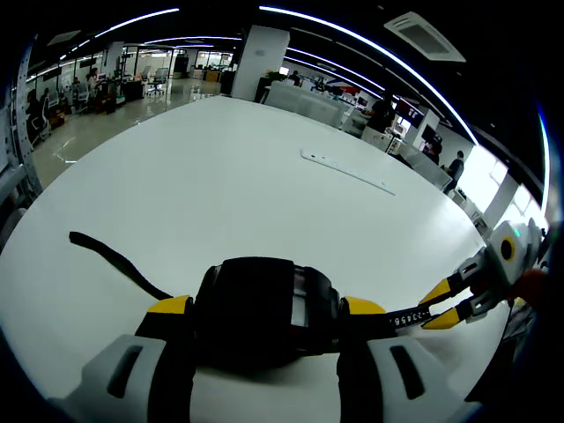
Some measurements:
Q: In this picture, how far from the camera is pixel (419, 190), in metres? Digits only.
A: 0.628
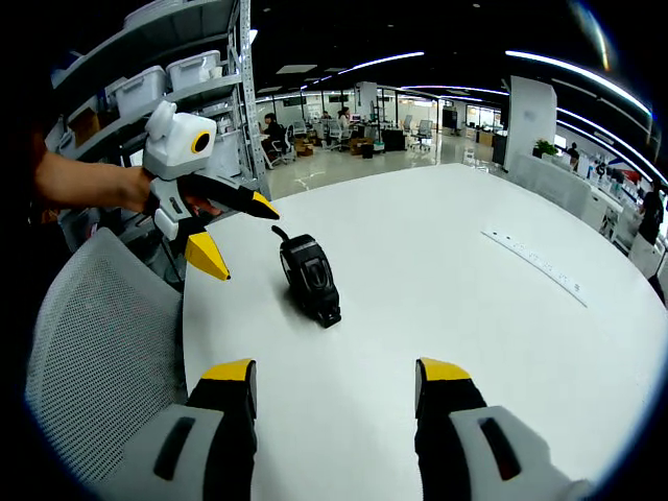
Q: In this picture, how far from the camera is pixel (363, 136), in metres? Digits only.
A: 4.493
